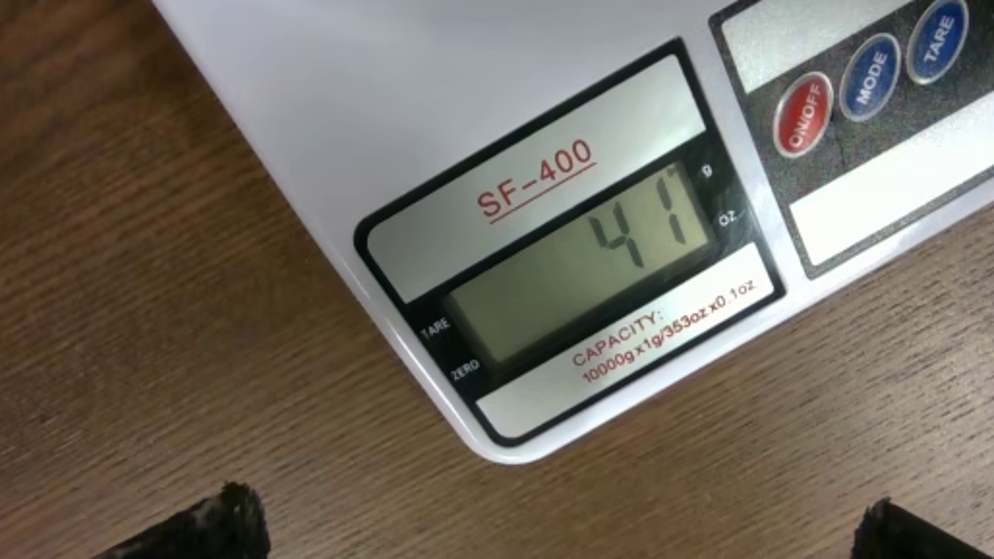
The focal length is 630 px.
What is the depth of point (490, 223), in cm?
11.5
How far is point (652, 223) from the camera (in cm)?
12.1
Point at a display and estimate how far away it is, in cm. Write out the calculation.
Pixel: (641, 231)
Opposite edges: (469, 331), (695, 201)
Size in pixels = sqrt((695 - 469)^2 + (331 - 201)^2) = 261 px
Real size: about 5.0 cm
Depth = focal length * real size / size in pixels = 630 * 5.0 / 261 = 12.1 cm
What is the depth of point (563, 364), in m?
0.128
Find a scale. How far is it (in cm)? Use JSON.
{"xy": [602, 155], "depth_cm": 11.4}
